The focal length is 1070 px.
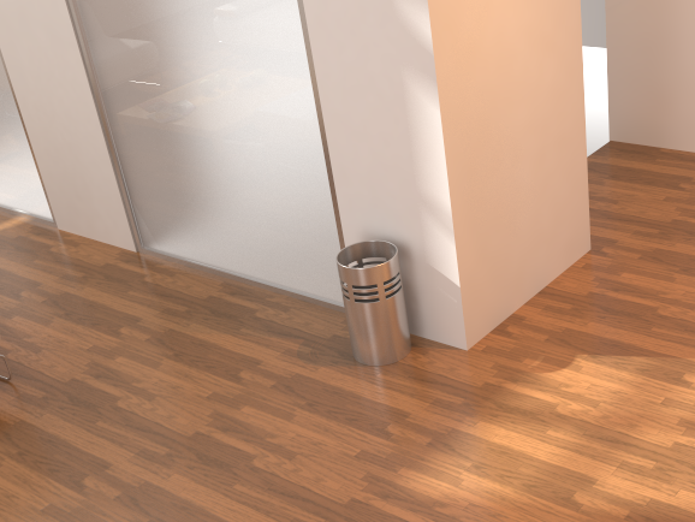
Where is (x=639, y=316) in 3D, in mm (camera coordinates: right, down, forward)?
(1210, 231, 4360)

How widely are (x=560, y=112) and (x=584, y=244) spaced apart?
2.31 feet

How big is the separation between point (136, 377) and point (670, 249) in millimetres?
2456

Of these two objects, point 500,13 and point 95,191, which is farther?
point 95,191

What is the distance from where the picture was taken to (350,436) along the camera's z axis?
3926mm

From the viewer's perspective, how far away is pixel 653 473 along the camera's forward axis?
3.46m

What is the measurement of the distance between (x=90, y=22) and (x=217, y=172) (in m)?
0.92

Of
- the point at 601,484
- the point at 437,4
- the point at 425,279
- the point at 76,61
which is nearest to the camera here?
the point at 601,484

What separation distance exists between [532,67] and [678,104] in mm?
1801

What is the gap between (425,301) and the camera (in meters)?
4.38

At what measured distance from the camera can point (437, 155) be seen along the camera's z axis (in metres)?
3.99

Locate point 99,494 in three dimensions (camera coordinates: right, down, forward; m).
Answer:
(-0.89, 0.84, 3.84)

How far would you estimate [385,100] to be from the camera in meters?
4.04

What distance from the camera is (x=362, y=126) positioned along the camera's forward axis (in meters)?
4.19

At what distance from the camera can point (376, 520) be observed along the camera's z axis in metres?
3.48

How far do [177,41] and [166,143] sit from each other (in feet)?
1.86

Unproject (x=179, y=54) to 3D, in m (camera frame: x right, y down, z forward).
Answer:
(-0.73, -0.89, 4.78)

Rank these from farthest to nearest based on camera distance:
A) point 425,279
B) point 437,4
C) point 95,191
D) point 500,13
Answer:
point 95,191, point 425,279, point 500,13, point 437,4

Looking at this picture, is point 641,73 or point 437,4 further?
point 641,73

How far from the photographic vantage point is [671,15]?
5.56 meters

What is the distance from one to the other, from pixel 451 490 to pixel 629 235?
1997 millimetres

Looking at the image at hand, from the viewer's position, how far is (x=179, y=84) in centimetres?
487

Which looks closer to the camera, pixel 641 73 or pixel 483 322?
pixel 483 322
